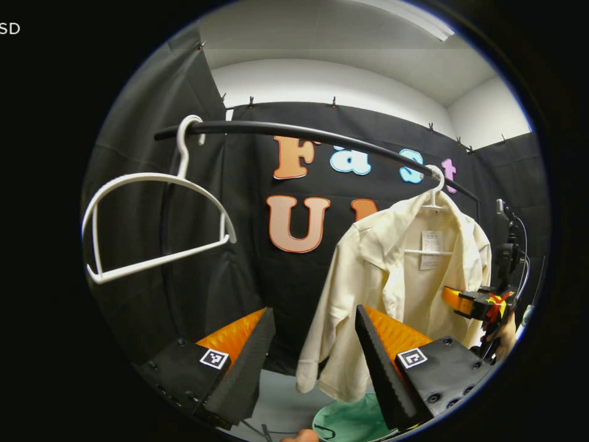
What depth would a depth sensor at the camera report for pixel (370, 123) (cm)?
92.7 cm.
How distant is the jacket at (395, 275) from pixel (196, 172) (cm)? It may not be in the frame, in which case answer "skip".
91.8 cm.
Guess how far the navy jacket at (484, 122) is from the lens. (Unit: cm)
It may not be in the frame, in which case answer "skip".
skip
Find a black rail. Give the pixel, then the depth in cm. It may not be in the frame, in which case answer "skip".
(315, 133), 20.7 cm
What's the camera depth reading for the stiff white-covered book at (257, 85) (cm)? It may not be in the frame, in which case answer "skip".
skip
